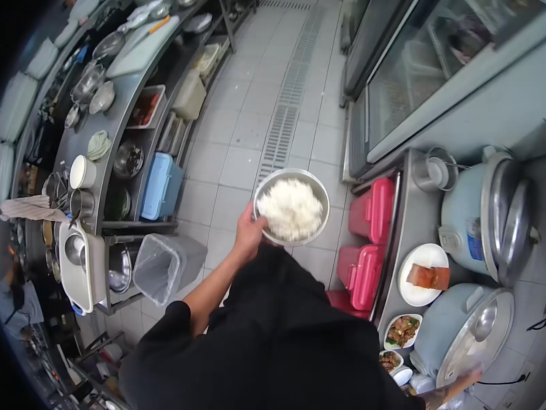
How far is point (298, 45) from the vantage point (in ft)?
5.190

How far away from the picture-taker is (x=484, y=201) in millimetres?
358

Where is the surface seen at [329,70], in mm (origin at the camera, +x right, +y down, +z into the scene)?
(444, -1182, 1525)

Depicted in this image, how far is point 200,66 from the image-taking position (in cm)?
123.4

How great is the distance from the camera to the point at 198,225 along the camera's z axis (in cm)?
149.8

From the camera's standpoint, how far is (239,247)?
428mm

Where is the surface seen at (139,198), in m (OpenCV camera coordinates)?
(-0.736, -0.038, 0.985)

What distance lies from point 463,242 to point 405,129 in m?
0.427

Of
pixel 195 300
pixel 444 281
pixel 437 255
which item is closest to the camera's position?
pixel 195 300

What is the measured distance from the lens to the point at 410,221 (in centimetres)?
61.9

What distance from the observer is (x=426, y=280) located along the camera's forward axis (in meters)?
0.542

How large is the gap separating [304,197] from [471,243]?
1.787ft

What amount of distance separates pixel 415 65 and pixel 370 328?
900 millimetres

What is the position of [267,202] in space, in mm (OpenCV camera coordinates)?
(-13, -6, 481)

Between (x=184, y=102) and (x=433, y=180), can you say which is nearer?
(x=433, y=180)

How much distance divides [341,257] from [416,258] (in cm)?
79.9

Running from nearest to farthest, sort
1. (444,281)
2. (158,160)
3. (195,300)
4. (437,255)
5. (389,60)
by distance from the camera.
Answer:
1. (195,300)
2. (444,281)
3. (437,255)
4. (389,60)
5. (158,160)

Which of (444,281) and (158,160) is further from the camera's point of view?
(158,160)

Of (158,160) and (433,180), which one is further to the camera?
(158,160)

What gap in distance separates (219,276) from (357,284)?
694mm

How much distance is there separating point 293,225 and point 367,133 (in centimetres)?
77.5

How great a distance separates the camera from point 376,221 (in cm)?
86.6

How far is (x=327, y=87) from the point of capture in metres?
1.509
